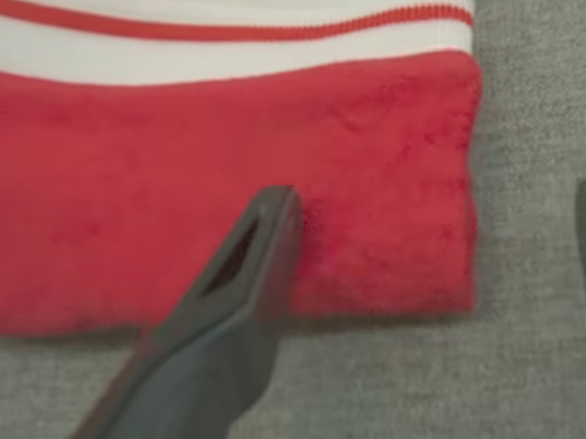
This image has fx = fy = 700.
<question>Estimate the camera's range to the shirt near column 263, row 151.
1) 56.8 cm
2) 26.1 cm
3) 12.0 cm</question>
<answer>3</answer>
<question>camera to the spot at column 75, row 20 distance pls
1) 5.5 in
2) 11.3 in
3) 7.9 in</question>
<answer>1</answer>
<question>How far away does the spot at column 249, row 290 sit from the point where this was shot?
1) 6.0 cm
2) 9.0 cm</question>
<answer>2</answer>
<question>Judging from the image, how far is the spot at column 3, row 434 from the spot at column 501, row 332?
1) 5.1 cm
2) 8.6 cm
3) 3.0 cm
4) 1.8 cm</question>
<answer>2</answer>
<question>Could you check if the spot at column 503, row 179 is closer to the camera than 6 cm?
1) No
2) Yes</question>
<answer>1</answer>
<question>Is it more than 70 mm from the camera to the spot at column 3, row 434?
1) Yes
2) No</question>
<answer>1</answer>
